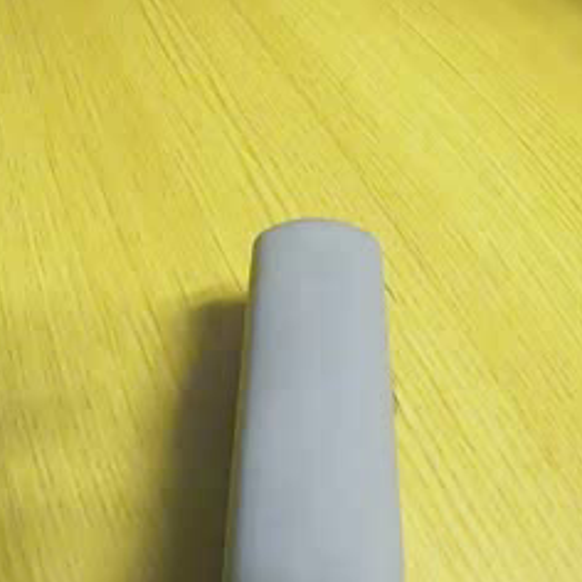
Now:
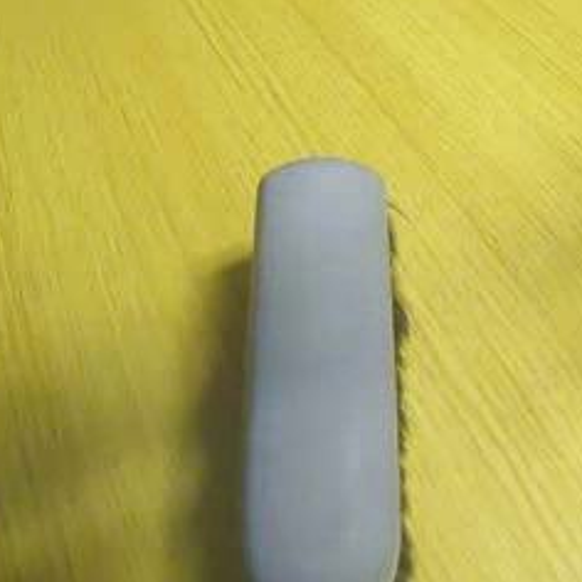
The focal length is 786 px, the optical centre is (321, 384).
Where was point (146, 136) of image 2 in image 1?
[89, 120]
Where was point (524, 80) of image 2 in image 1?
[454, 110]
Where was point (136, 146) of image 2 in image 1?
[78, 128]
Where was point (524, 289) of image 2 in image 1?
[443, 298]
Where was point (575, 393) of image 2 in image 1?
[488, 396]
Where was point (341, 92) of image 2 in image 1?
[282, 101]
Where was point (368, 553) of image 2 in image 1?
moved
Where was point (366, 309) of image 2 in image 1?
moved
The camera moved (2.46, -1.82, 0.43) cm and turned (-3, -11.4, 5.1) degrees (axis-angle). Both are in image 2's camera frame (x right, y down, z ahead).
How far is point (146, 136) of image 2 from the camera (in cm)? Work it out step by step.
In image 1: (89, 120)
Lens distortion: too large to triangulate
Estimated depth ≈ 29.8 cm
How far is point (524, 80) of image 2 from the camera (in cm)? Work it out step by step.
In image 1: (454, 110)
Lens distortion: too large to triangulate
Estimated depth ≈ 30.1 cm
